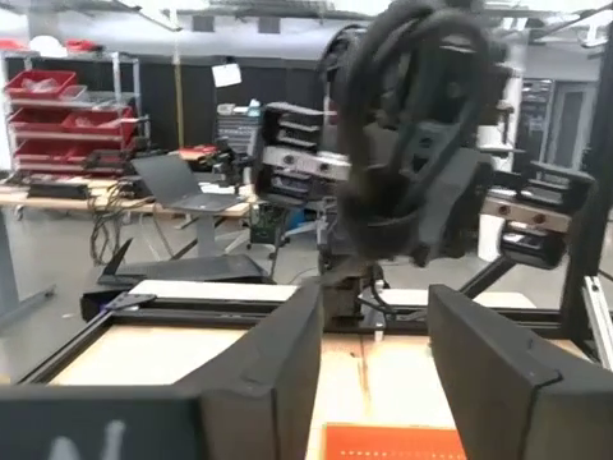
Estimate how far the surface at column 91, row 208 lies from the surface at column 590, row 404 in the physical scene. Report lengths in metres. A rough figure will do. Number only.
2.1
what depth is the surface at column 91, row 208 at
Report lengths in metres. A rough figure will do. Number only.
1.9
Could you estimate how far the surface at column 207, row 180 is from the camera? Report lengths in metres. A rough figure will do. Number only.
2.5
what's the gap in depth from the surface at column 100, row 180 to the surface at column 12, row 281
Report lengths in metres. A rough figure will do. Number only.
0.4
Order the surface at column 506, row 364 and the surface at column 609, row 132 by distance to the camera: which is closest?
surface at column 506, row 364
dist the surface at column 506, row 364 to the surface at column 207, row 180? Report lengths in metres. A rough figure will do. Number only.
2.5
